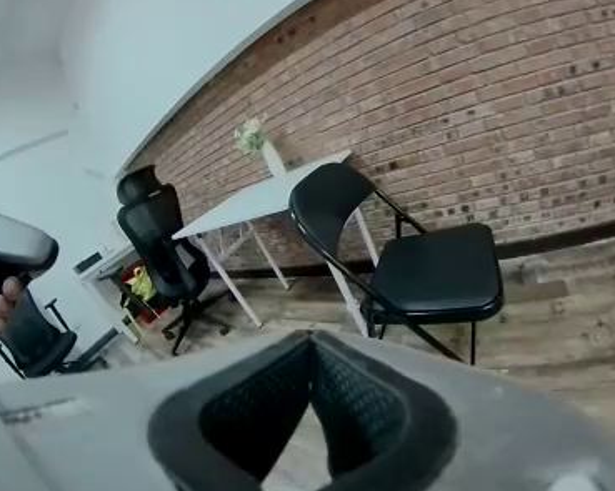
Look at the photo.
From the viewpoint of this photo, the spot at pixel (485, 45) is 24.5 inches away.
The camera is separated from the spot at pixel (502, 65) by 25.1 inches.
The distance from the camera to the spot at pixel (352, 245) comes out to 57.5 inches.
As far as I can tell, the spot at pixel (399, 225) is 37.0 inches from the camera.
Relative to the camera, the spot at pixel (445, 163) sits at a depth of 37.9 inches.
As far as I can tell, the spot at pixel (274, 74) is 41.7 inches from the camera.
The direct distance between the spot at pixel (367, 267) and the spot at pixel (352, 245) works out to 6.5 inches.
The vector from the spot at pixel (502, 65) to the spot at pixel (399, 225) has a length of 29.2 inches.
